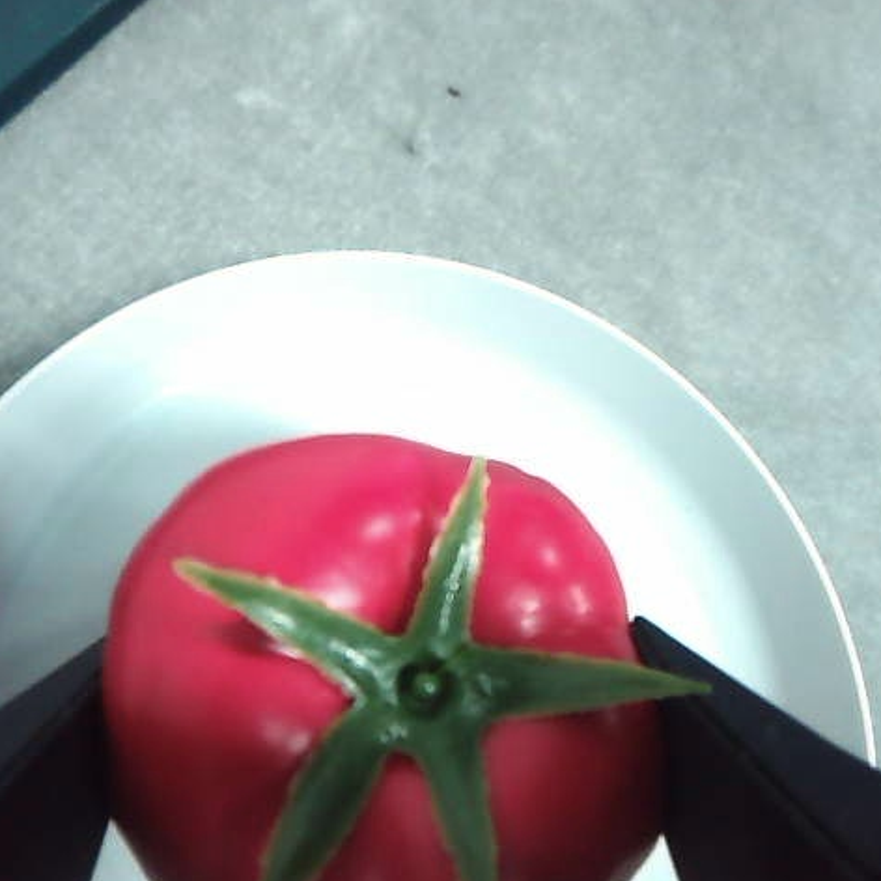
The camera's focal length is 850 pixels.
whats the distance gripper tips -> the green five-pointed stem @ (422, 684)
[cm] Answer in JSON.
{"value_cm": 2.1}
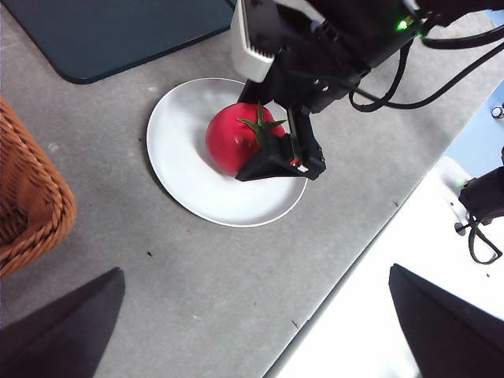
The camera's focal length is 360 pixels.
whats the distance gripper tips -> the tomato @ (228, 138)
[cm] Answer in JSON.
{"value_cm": 24.7}
